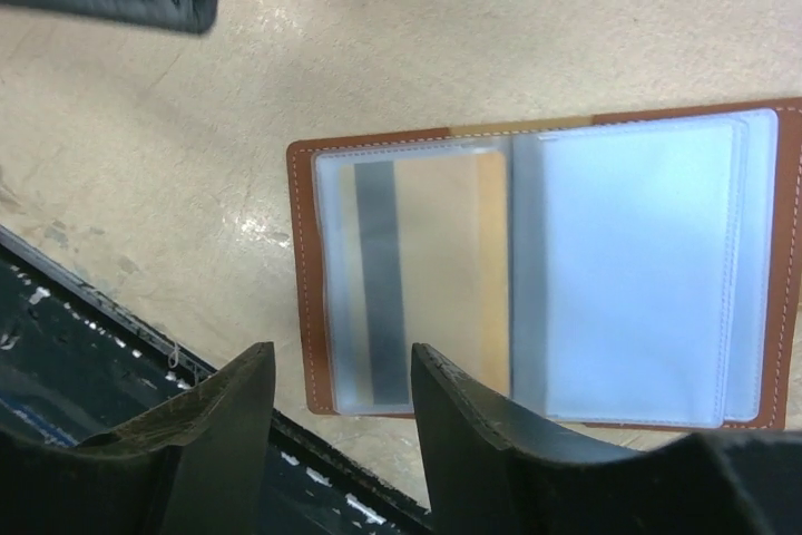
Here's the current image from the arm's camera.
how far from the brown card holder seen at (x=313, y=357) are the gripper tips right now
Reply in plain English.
About 4.3 centimeters straight-line.
